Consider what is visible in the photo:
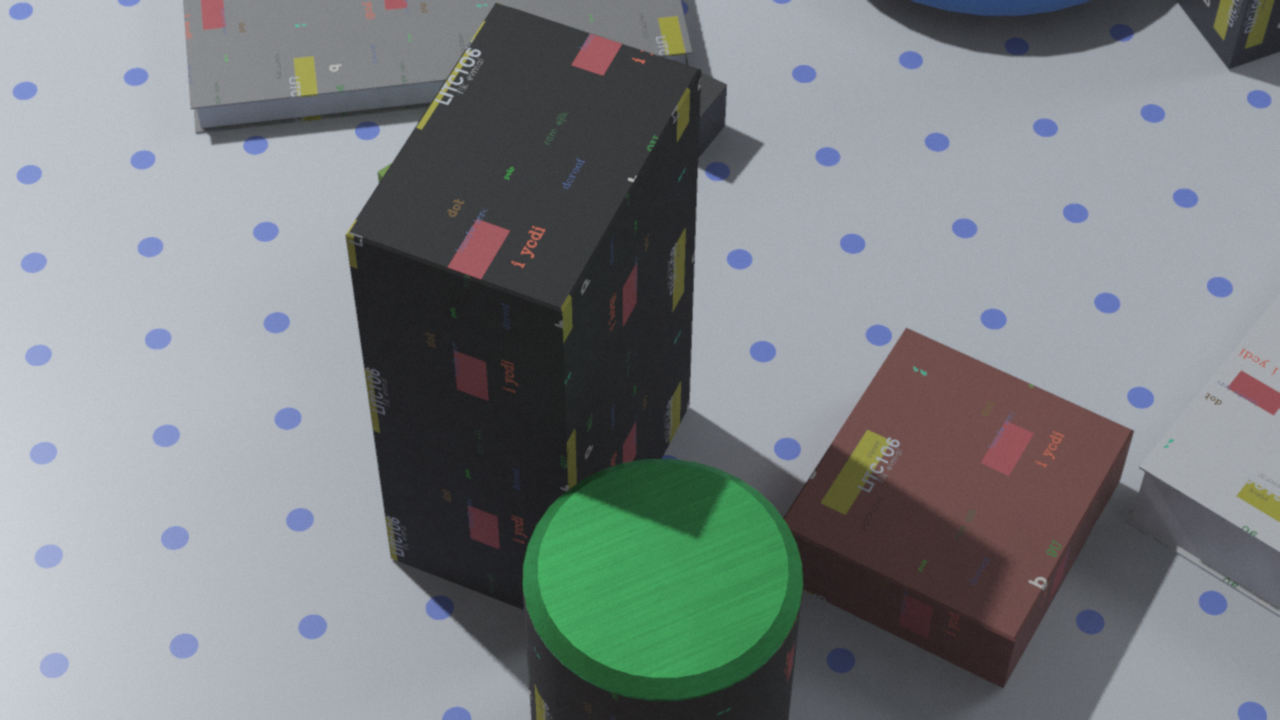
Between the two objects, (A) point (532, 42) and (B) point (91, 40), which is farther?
(B) point (91, 40)

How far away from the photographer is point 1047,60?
0.935 metres

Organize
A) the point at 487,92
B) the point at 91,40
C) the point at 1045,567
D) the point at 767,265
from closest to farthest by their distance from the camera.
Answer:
the point at 487,92 < the point at 1045,567 < the point at 767,265 < the point at 91,40

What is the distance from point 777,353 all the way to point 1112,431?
11.7cm

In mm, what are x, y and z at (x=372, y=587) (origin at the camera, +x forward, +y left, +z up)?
(805, 83, -71)

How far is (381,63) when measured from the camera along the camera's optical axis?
3.000 feet

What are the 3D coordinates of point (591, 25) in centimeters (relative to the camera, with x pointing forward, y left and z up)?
(92.6, 1.7, 11.9)

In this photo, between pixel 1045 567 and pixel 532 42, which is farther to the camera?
pixel 1045 567

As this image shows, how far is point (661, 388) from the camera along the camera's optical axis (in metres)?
0.799

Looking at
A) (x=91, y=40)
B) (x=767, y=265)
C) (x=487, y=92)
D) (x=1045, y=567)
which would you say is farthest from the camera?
(x=91, y=40)

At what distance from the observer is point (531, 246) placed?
67.6cm

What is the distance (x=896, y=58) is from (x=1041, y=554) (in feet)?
0.758

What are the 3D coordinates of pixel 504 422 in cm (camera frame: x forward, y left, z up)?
(71.8, 3.8, -1.7)

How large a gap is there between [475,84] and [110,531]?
8.19 inches

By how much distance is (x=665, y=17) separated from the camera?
928mm

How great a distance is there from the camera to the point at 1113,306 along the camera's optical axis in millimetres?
871

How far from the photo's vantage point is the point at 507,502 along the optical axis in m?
0.752

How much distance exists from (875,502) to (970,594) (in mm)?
42

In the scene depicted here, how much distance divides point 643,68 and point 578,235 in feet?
0.200

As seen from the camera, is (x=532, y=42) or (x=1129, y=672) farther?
(x=1129, y=672)

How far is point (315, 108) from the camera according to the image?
36.00 inches

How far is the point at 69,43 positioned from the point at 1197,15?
1.340ft

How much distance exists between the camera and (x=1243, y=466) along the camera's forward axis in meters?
0.796
